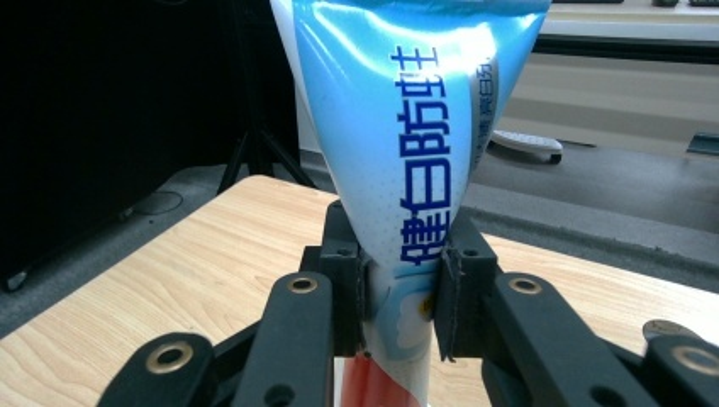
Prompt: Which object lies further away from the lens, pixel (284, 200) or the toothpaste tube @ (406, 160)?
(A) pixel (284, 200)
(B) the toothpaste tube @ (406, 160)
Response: (A) pixel (284, 200)

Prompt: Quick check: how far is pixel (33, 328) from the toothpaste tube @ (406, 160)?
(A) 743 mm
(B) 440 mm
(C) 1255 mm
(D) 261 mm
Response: (B) 440 mm

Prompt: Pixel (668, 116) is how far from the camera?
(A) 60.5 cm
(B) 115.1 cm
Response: (B) 115.1 cm

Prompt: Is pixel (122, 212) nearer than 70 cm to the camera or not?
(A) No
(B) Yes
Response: (A) No

